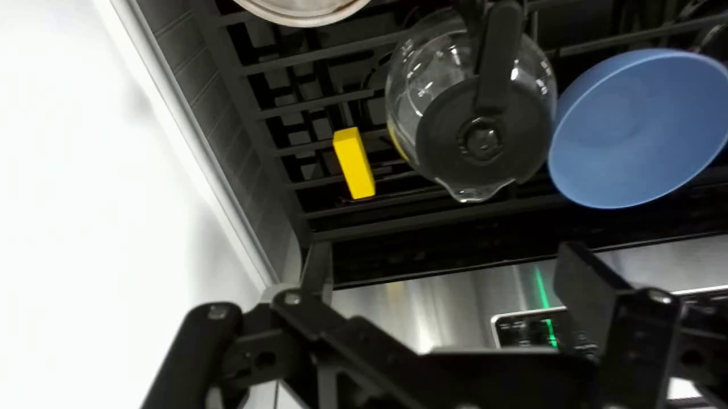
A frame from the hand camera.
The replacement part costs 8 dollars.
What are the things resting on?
A dark metal rack or grate

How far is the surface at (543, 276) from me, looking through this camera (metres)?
0.503

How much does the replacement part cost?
8 dollars

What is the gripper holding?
Nothing

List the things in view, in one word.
Kitchenware

